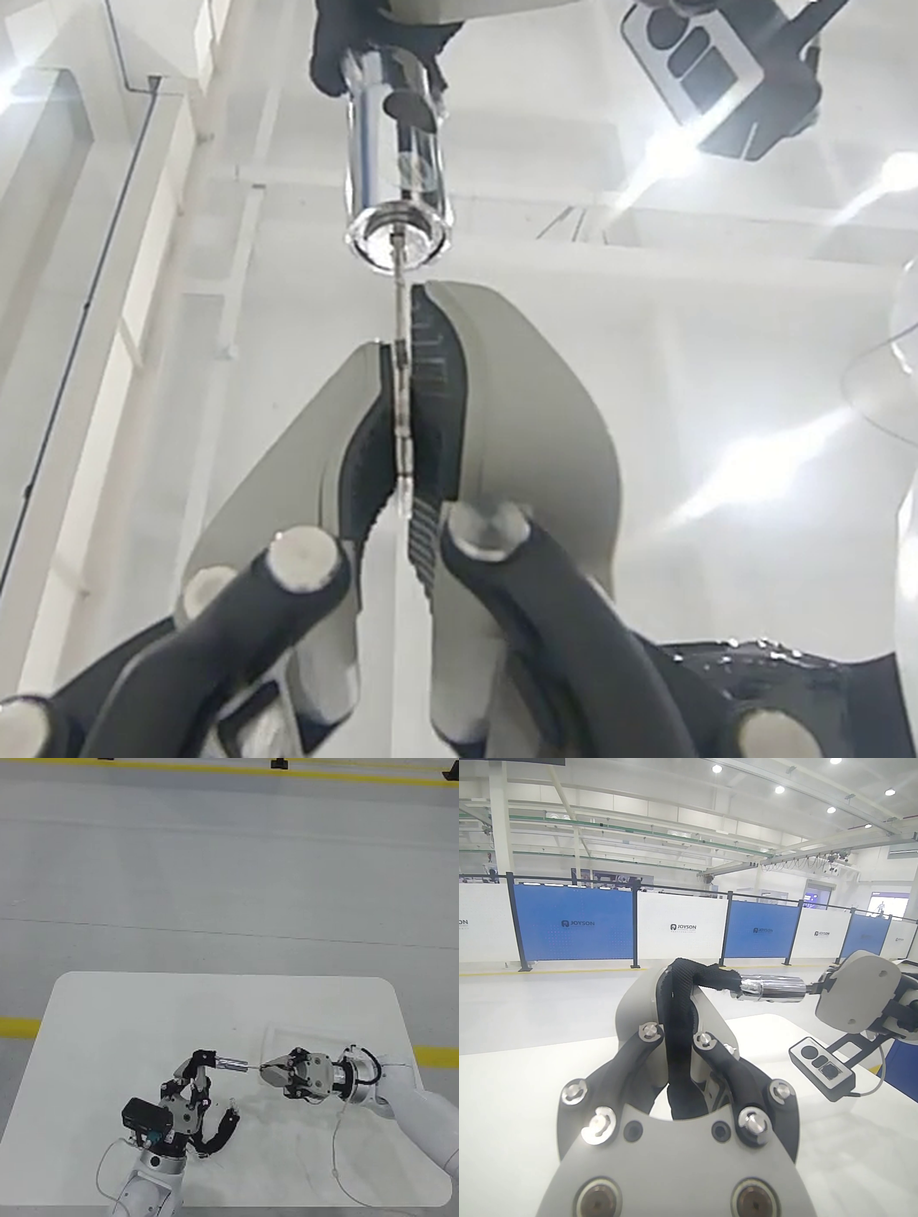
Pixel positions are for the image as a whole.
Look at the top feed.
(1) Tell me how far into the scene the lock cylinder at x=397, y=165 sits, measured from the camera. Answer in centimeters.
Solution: The lock cylinder at x=397, y=165 sits about 15.3 centimeters away.
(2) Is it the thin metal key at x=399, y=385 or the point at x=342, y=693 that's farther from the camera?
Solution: The thin metal key at x=399, y=385, it's more distant.
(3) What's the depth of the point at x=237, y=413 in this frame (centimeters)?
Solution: That's 335.6 centimeters.
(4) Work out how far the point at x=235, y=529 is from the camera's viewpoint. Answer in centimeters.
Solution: Roughly 9.5 centimeters.
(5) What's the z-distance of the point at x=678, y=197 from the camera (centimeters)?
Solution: Roughly 415.5 centimeters from the viewpoint.
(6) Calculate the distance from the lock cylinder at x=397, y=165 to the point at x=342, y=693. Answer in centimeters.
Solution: It's about 9.9 centimeters.
